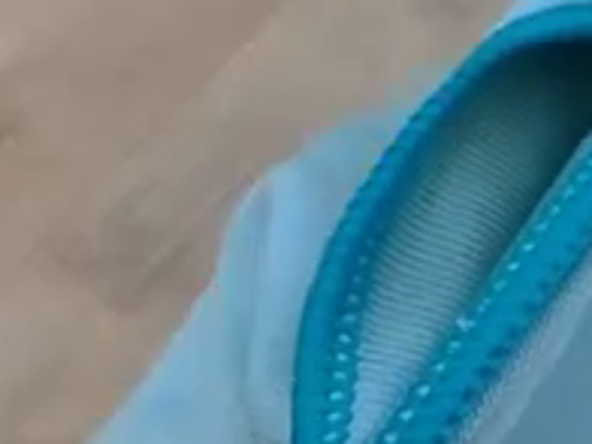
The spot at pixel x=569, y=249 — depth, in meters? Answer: ~0.093 m
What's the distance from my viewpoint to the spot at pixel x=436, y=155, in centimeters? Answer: ~10.8 cm
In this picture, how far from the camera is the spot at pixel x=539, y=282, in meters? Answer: ~0.091 m
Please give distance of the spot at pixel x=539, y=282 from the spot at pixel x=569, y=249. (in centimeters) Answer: ~0.4 cm
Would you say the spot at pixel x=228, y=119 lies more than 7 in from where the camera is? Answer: Yes
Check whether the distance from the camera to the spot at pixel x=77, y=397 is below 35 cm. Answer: Yes
